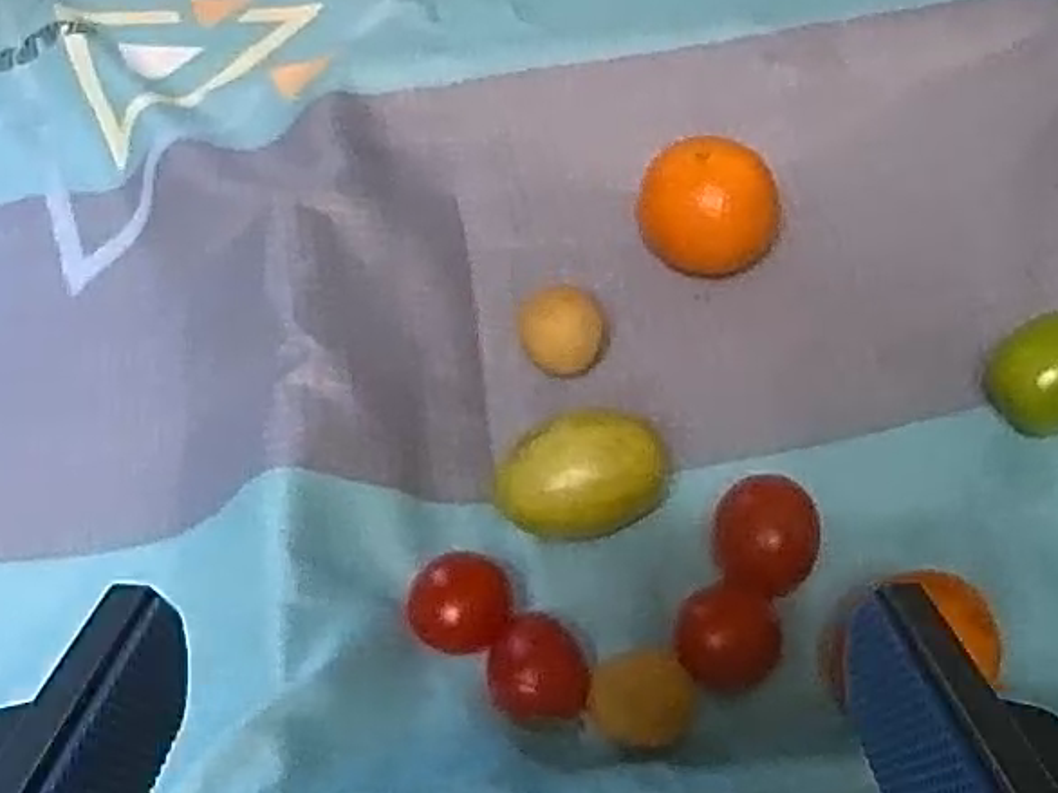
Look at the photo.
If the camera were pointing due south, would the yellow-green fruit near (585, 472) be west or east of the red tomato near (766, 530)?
East.
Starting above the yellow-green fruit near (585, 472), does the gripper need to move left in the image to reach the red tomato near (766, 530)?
No.
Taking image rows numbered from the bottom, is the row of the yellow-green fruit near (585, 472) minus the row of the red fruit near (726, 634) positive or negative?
Positive.
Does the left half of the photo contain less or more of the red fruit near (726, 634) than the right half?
Less.
